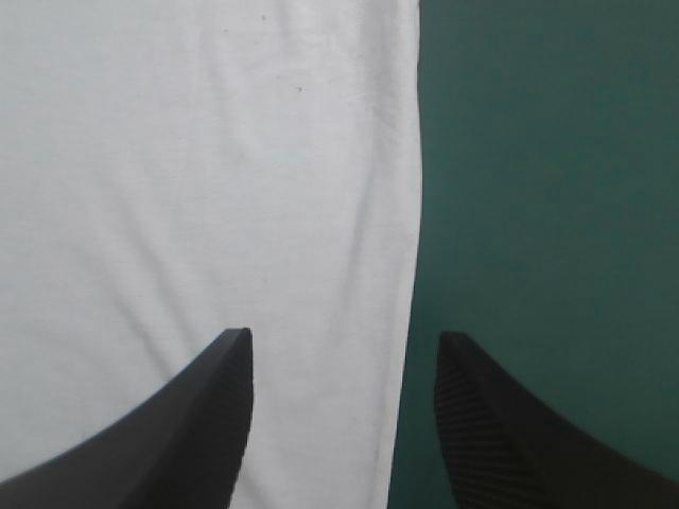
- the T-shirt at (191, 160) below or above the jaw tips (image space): Above.
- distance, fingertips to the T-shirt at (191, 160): 243 millimetres.
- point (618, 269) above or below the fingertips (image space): Above.
